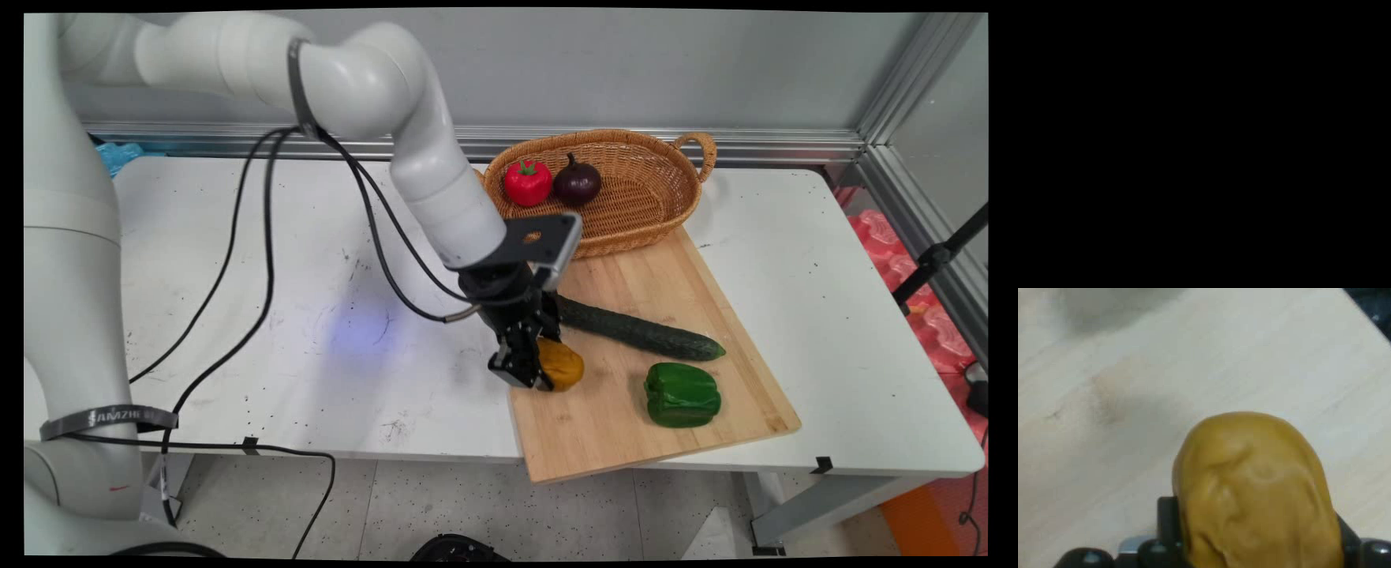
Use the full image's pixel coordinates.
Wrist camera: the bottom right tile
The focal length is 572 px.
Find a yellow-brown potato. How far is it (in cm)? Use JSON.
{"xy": [1259, 513], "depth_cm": 14.6}
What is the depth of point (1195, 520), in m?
0.148
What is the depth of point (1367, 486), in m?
0.254
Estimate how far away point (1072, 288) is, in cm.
27.6
